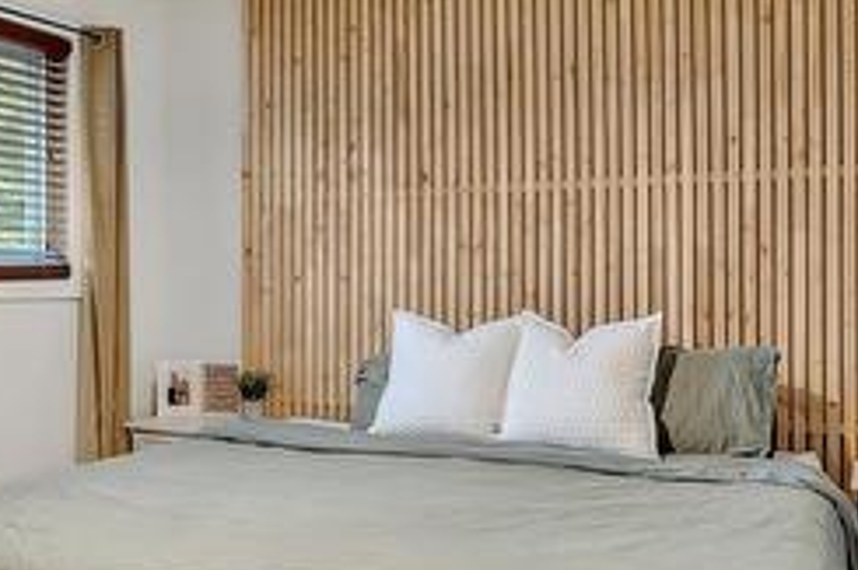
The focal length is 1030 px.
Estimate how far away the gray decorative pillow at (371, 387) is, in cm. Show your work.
Edge pixels: (378, 352), (355, 430)
Real size ~ 29.2 cm
Size in the image = sqrt((378 - 355)**2 + (430 - 352)**2) = 81 px
Distance = focal length * real size / size in the image = 1030 * 29.2 / 81 = 371.3 cm
